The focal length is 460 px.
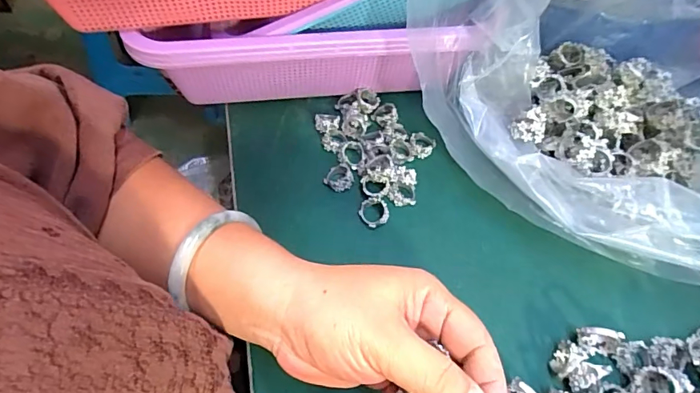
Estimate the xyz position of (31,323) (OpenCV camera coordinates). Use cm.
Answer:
(-10.3, 4.1, 14.8)

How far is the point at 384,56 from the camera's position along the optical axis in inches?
14.01

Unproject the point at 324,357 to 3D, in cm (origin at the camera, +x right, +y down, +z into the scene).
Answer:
(-1.1, 7.2, 20.7)

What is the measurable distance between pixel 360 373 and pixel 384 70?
0.26 metres

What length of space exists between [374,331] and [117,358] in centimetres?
10.0

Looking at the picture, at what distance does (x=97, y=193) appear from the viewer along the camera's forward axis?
25.2 centimetres

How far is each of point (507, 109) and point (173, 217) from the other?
27.7 centimetres

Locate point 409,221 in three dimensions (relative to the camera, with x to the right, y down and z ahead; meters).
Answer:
(0.047, 0.019, 0.366)

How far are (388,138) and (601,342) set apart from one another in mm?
214

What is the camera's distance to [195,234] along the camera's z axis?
0.25 meters

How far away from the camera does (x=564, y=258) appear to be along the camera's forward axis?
0.35m

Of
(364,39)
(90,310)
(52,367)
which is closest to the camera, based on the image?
(52,367)

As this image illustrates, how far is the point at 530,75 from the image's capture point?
0.36 m

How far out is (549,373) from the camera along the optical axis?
0.30 meters

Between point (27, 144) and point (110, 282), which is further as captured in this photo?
point (27, 144)

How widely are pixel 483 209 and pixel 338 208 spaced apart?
11.6 centimetres

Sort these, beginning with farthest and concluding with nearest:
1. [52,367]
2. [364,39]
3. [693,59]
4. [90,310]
[693,59]
[364,39]
[90,310]
[52,367]

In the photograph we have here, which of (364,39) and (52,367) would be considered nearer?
(52,367)

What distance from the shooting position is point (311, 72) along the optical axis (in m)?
0.37

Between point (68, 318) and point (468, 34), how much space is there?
31.5 centimetres

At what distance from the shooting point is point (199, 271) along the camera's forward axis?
24.2 centimetres

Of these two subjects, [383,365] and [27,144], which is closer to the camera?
[383,365]

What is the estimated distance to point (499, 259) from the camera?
1.144ft
